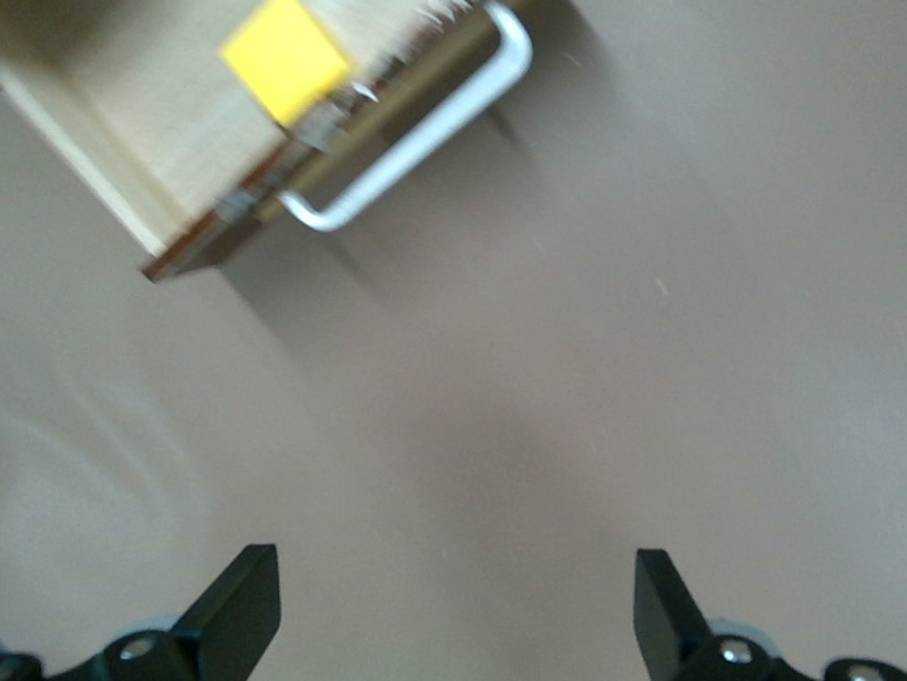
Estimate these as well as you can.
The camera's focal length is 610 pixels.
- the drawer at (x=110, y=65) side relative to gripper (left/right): left
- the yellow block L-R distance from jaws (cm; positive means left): +10.1
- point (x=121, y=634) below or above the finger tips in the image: below
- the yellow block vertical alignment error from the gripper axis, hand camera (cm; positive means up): +19.1
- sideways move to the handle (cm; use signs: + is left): -1.3
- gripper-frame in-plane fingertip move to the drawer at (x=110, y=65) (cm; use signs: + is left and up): +22.8, +20.5
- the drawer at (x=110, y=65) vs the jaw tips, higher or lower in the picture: higher
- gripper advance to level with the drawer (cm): 23.3
